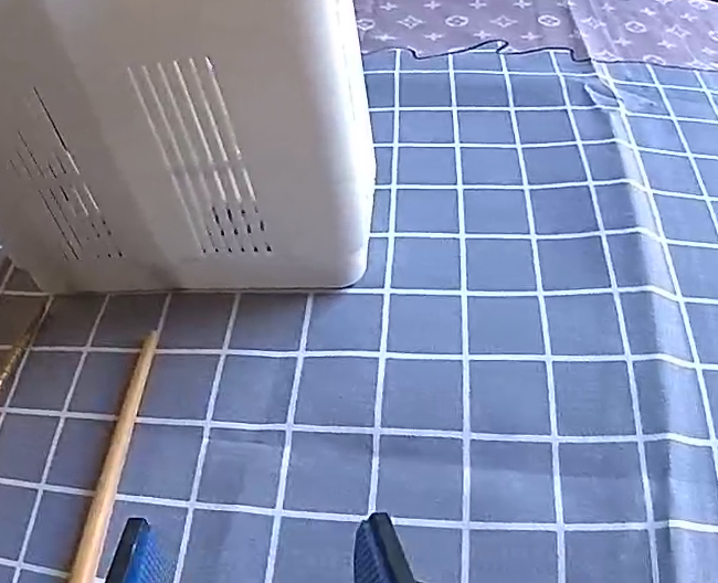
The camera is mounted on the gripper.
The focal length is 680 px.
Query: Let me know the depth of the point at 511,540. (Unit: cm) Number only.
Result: 17.1
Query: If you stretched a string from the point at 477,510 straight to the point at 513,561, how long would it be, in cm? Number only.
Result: 1.8
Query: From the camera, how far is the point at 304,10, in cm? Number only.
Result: 15.3
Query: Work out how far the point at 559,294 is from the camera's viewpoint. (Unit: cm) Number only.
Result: 22.4
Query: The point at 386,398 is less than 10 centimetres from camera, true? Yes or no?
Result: no
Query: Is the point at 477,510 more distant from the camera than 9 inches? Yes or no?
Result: no
